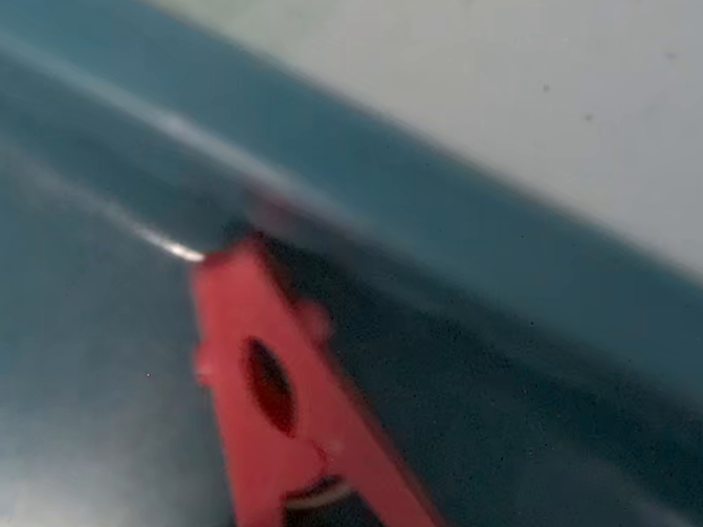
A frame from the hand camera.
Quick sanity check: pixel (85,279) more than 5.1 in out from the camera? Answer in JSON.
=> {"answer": false}
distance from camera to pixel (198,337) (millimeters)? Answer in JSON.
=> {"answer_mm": 102}
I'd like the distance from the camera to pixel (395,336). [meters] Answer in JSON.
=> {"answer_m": 0.103}
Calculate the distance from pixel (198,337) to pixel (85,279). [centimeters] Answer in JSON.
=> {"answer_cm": 1.8}
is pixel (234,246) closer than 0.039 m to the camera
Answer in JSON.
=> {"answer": false}
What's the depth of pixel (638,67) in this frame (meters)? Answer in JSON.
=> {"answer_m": 0.107}
